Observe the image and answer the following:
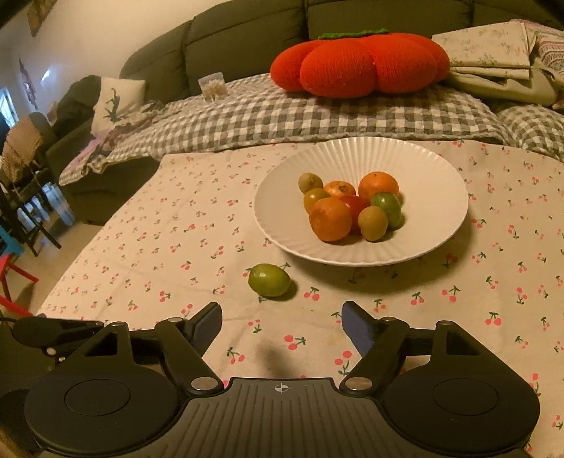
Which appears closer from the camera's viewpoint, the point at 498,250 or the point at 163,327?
the point at 163,327

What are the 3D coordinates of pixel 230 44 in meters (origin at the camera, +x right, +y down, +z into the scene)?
(-0.215, -0.802, 0.820)

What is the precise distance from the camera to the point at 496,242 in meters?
0.19

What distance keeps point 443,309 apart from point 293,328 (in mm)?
118

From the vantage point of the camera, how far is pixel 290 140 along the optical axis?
41.9 cm

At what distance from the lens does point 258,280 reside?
8.48 inches

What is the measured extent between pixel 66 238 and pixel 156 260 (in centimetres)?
158.7

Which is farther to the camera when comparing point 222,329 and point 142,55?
point 142,55

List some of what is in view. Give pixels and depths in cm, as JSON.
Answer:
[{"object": "orange pumpkin-shaped cushion", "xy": [359, 65], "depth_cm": 32.5}, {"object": "dark sofa", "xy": [229, 39], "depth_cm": 80.9}, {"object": "green fruit", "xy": [269, 280], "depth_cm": 21.2}, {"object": "checked blanket", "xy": [317, 116], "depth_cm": 40.3}, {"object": "white ribbed plate", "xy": [440, 169], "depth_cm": 23.5}]

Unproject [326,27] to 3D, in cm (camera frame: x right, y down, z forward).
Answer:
(15.1, -75.6, 67.7)

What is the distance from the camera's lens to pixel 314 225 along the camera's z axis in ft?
0.71

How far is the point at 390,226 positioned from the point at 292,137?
27.1 centimetres

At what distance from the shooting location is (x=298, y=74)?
15.31 inches

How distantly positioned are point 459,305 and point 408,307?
1.71 inches

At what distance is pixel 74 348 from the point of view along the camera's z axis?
133mm

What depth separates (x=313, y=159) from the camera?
1.026 ft

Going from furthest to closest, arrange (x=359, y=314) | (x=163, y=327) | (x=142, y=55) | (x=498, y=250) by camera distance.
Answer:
(x=142, y=55)
(x=498, y=250)
(x=359, y=314)
(x=163, y=327)

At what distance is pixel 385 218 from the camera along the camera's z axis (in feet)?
0.67
